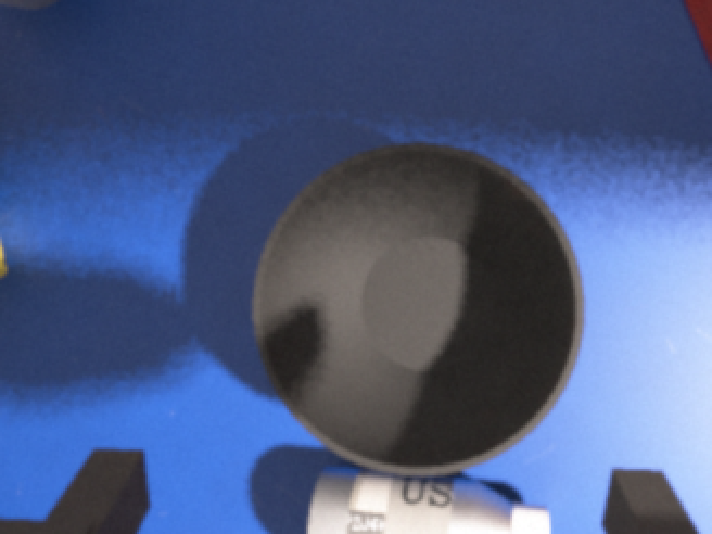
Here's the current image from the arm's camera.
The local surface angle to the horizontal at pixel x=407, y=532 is 19°.
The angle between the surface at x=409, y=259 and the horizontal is 0°.
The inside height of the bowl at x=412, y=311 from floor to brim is 0.05 metres.
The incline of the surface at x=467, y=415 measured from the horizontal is 58°.
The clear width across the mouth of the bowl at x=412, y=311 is 0.11 metres.
